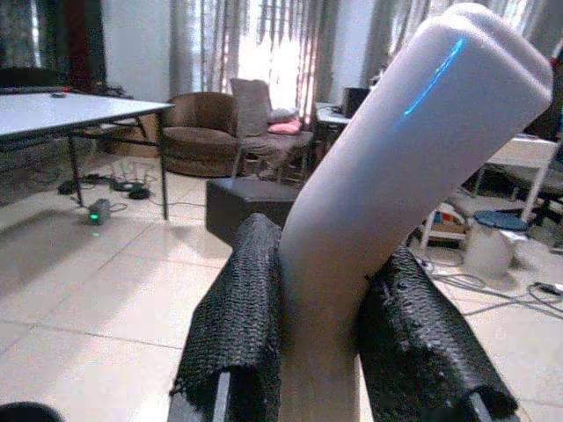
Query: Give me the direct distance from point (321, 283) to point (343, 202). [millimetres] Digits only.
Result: 17
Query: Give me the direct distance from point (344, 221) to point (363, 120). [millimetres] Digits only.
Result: 20
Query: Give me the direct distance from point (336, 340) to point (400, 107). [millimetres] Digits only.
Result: 49
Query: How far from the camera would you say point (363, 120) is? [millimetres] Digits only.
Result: 68
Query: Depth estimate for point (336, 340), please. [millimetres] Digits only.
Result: 76
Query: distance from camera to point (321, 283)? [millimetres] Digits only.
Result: 70
